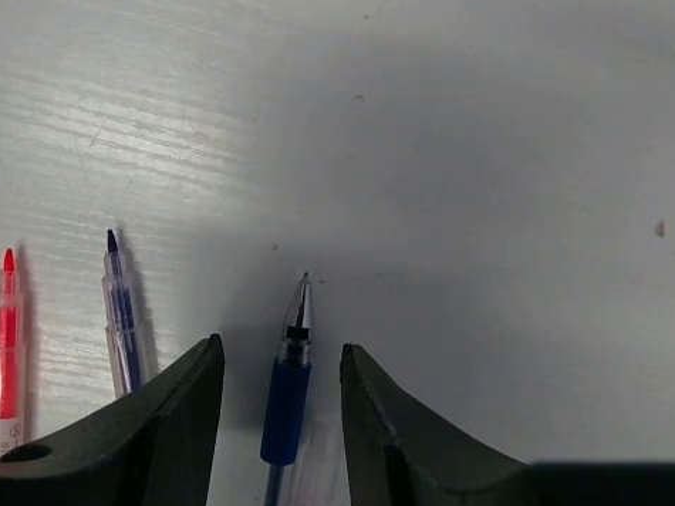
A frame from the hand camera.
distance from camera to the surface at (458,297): 157 millimetres
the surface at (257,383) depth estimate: 155 millimetres
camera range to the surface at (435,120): 148 millimetres
